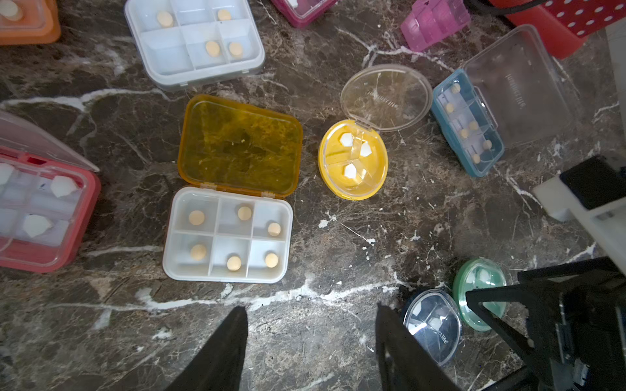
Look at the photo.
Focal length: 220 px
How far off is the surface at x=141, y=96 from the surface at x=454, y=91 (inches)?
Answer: The estimated distance from the surface at x=141, y=96 to the surface at x=454, y=91 is 13.1 inches.
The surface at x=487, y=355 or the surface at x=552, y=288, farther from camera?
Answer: For the surface at x=487, y=355 versus the surface at x=552, y=288, the deeper object is the surface at x=487, y=355.
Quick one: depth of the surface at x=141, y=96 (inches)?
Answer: From the lens, the surface at x=141, y=96 is about 7.0 inches away.
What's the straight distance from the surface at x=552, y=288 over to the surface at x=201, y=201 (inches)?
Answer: The Euclidean distance from the surface at x=552, y=288 to the surface at x=201, y=201 measures 10.4 inches.
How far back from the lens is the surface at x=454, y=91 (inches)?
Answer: The z-distance from the camera to the surface at x=454, y=91 is 10.6 inches.
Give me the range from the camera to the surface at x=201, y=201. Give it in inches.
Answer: The camera is separated from the surface at x=201, y=201 by 6.9 inches.
